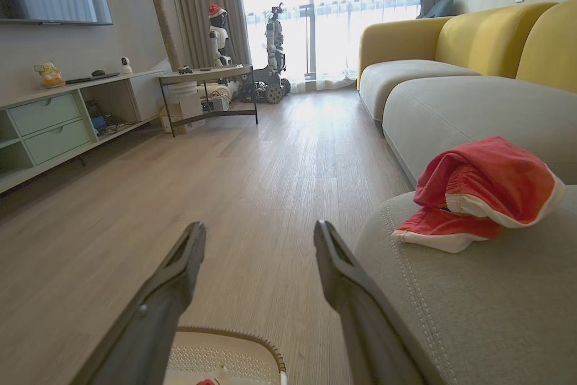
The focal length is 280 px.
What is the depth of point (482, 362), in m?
0.212
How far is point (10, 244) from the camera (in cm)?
113.5
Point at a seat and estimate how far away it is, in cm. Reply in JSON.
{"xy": [502, 305], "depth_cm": 24.1}
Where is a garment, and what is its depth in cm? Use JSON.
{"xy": [490, 189], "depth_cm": 26.8}
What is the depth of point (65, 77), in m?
1.974
